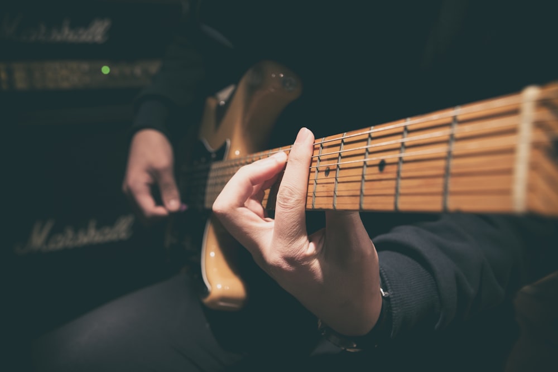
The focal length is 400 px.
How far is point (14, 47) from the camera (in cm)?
73.8
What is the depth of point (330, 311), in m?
0.337
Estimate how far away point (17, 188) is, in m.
0.788
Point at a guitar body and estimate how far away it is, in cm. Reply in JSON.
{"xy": [234, 145], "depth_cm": 48.8}
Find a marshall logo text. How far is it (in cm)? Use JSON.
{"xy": [75, 235], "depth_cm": 83.4}
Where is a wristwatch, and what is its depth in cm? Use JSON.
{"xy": [365, 339], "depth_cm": 35.0}
